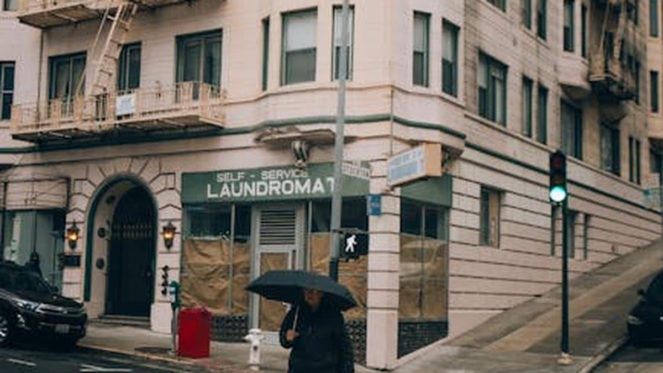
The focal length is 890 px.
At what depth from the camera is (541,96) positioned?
30000mm

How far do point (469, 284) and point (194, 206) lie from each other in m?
7.71

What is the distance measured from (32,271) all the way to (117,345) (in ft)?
8.53

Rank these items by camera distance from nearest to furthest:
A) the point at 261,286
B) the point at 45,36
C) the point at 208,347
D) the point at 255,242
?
the point at 261,286
the point at 208,347
the point at 255,242
the point at 45,36

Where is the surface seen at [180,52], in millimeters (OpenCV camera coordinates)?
(-4244, -3784, 25156)

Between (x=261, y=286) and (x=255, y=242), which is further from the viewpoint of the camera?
(x=255, y=242)

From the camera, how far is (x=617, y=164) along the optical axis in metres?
37.2

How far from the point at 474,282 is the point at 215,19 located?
1005cm

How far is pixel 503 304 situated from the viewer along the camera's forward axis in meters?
25.6

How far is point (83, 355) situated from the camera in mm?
19016

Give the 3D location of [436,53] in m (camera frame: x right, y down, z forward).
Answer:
(2.65, -3.35, 22.48)

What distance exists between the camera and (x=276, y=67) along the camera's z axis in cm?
2256

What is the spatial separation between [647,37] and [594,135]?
433 inches

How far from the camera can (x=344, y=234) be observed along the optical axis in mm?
18328

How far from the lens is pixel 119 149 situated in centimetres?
2555

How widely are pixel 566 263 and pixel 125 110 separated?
1248cm

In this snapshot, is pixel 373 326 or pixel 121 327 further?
pixel 121 327

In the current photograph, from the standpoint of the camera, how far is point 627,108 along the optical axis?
37.8m

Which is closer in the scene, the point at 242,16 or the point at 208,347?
the point at 208,347

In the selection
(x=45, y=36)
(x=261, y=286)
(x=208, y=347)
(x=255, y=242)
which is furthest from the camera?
(x=45, y=36)

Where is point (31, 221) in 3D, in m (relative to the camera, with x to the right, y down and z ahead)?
(-9.17, 1.08, 27.25)

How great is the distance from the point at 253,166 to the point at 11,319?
23.6 ft

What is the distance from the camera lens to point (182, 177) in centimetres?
2436
